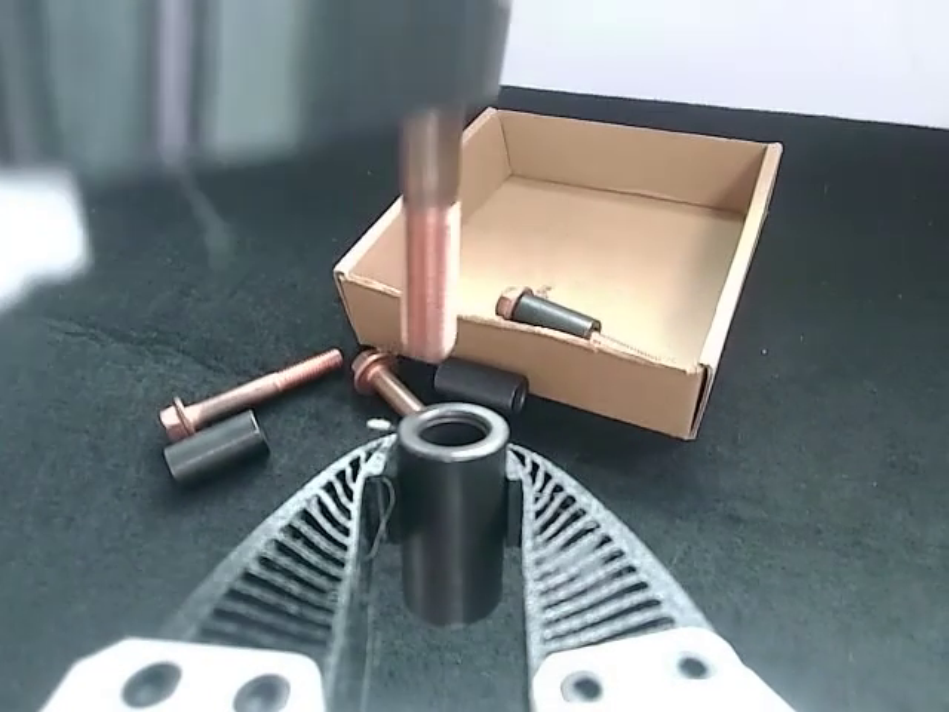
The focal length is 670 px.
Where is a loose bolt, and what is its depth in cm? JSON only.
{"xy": [254, 389], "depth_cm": 29.1}
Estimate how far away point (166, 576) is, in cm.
24.9
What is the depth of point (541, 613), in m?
0.09
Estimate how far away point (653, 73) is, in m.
0.47
